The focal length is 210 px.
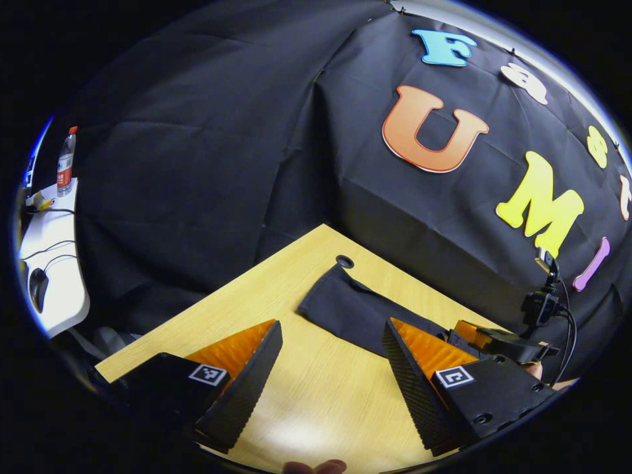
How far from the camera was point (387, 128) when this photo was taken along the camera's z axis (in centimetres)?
53.1

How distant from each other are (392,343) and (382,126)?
0.64 metres

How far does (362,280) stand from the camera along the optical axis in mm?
480

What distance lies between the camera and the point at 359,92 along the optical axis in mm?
509

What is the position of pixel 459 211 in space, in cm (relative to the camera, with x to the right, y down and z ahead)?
(40.9, -8.7, 50.2)

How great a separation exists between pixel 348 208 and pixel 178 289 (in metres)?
0.74

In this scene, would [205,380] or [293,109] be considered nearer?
[205,380]

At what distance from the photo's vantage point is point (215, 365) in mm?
77

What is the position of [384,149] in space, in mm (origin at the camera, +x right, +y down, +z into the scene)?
(196, -298, 555)

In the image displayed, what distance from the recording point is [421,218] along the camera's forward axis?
0.55m

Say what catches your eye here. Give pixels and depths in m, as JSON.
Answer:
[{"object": "light wooden worktop", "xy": [313, 389], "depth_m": 0.202}]

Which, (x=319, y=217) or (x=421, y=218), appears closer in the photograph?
(x=421, y=218)

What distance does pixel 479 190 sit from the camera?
1.504 ft

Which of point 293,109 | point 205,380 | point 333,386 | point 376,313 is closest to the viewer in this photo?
point 205,380

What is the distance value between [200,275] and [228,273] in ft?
0.38

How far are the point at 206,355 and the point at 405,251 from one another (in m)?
0.62

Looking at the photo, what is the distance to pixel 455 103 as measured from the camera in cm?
41.3

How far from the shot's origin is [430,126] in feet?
1.56
